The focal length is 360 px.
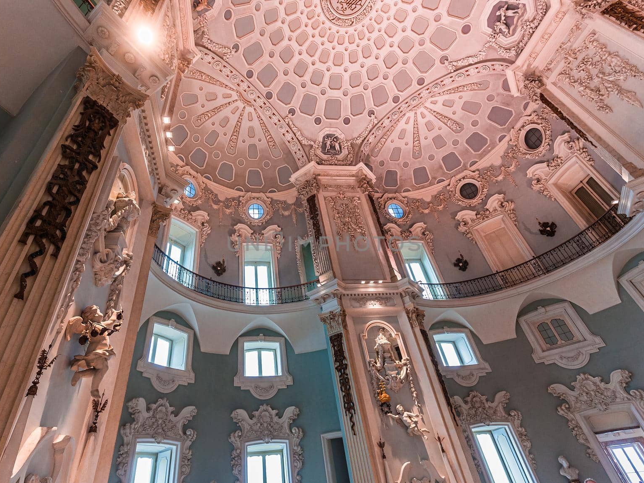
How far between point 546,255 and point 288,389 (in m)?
10.4

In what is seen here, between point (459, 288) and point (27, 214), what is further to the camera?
point (459, 288)

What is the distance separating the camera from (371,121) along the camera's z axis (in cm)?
1564

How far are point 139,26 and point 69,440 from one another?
618cm

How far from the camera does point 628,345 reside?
10.8 m

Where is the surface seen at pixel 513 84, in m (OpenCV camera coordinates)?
(6.79, -5.55, 12.77)

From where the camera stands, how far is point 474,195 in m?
16.1

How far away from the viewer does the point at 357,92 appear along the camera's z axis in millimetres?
15399

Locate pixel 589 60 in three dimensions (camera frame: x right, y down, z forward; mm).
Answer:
(7292, -4938, 9810)

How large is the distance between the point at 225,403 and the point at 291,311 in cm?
348

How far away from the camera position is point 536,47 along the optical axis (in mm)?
11240

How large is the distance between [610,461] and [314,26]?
17.3 metres

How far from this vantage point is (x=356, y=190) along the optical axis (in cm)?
1424

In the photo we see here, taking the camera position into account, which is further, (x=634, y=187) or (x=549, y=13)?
(x=549, y=13)

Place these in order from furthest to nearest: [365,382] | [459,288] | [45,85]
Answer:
[459,288] > [365,382] > [45,85]

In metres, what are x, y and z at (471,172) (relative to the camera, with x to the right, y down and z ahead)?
(6.77, -3.13, 16.28)

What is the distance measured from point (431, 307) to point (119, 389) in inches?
420

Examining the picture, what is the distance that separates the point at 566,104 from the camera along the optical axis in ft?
34.3

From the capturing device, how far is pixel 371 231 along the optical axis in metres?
12.9

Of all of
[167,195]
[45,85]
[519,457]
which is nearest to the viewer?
[45,85]

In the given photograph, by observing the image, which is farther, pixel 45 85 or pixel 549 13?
pixel 549 13

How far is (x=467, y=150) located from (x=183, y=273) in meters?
13.1

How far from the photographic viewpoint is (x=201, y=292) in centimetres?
1199
